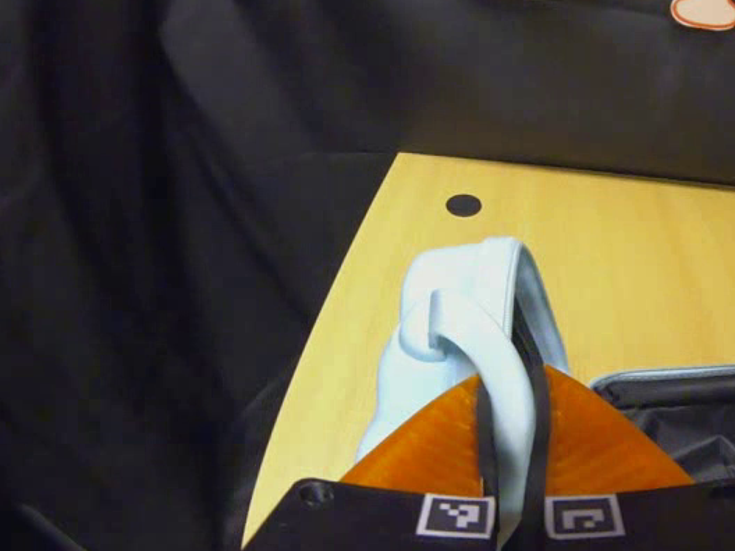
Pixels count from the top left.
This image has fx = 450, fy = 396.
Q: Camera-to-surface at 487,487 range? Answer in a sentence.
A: I'd say 9.0 cm.
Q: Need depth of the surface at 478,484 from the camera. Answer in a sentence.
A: It's about 9.2 cm away.
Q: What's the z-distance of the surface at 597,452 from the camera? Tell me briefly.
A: 9.4 cm.
